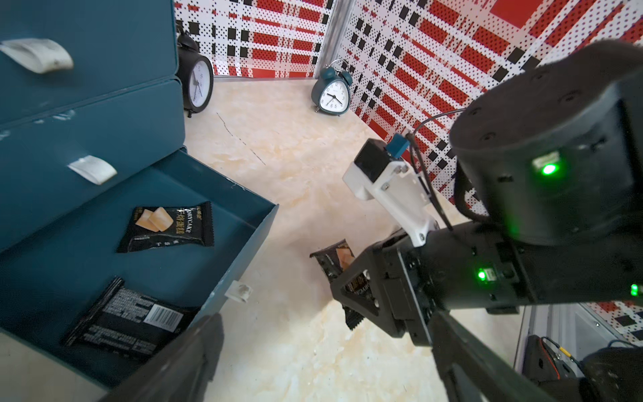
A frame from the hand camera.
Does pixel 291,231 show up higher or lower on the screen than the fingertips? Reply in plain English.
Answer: Pixel 291,231 is higher in the shot.
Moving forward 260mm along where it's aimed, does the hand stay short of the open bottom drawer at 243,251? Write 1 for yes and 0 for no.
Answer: 0
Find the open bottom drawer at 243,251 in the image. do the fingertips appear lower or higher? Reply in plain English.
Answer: The fingertips are lower in the image.
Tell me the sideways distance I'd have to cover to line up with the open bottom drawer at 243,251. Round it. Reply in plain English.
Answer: The lateral move that lines the hand up with the open bottom drawer at 243,251 is 0.08m to the left.
